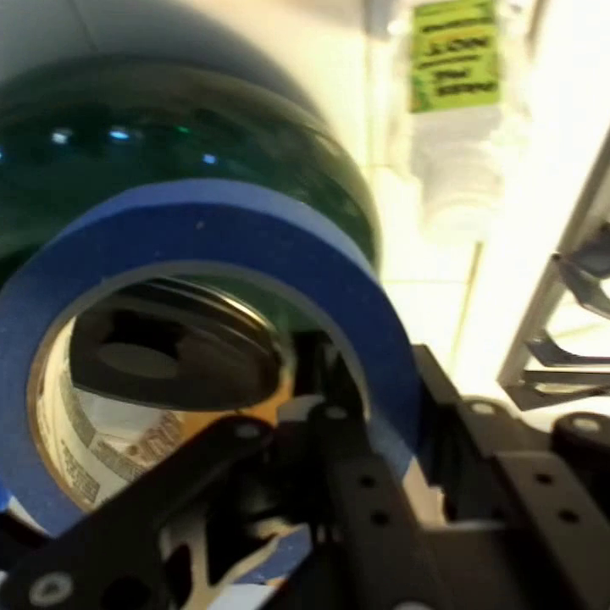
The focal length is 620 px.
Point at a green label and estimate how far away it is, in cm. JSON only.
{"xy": [454, 30], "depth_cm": 20.8}
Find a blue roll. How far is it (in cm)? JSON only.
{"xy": [187, 227], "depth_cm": 12.4}
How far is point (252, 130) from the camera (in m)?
0.230
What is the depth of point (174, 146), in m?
0.222
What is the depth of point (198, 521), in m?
0.101
